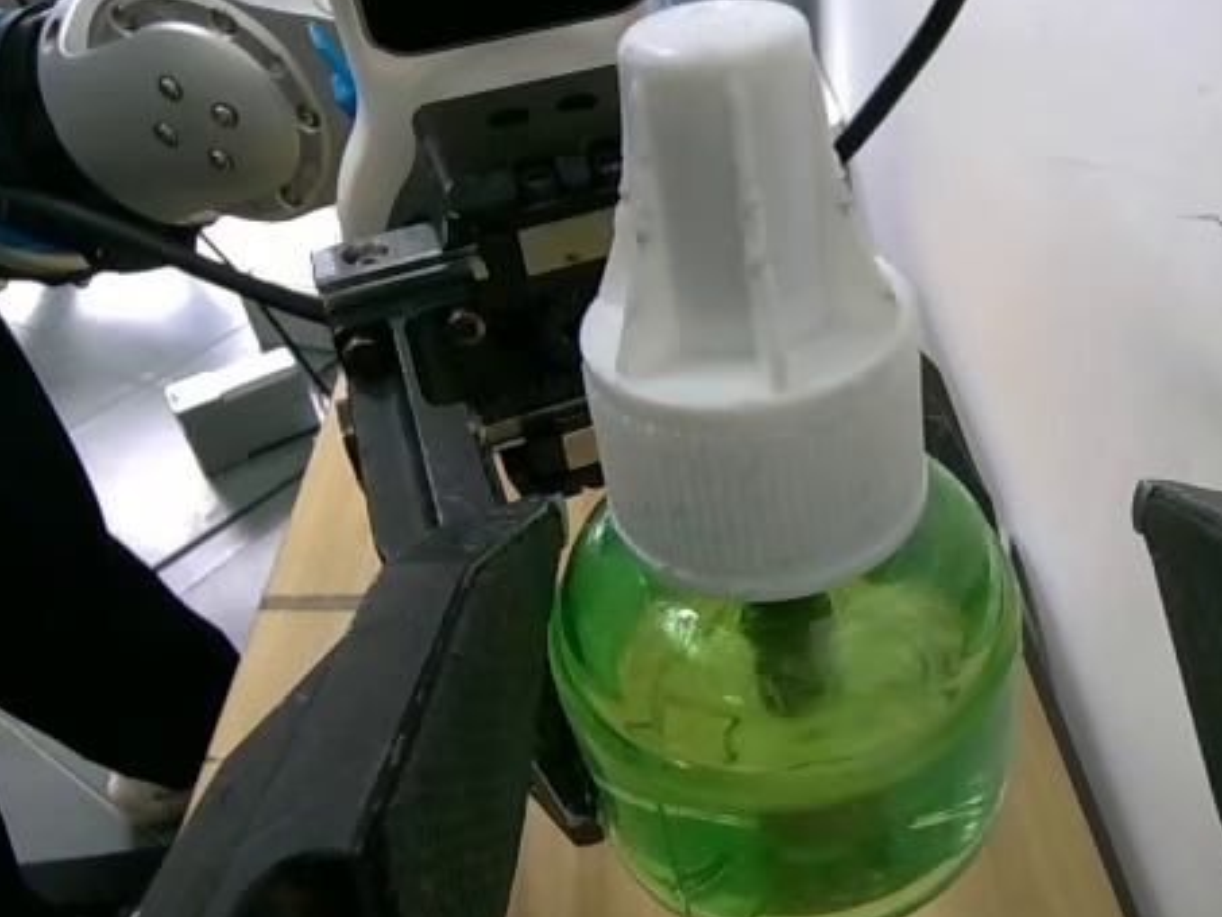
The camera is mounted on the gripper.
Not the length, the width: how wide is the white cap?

2.6 centimetres

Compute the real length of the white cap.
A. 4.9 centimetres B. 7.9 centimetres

A

